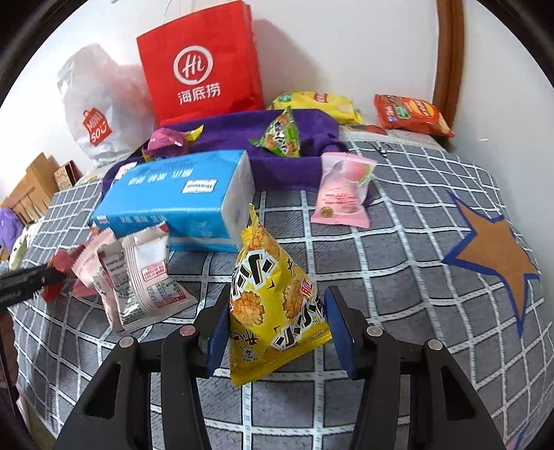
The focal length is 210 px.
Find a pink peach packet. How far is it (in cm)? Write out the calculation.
Position in the image: (345, 172)
Edges: (319, 186), (367, 192)
Span in pixels = √((367 - 319)² + (192 - 186)²) = 48 px
Actual span ≈ 4.5 cm
Depth = focal length · actual span / span in pixels = 210 · 4.5 / 48 = 19.7 cm
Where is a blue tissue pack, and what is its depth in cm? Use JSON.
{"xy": [203, 194], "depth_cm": 14.4}
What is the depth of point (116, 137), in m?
0.340
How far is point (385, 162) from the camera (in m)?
0.256
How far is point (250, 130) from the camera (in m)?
0.345
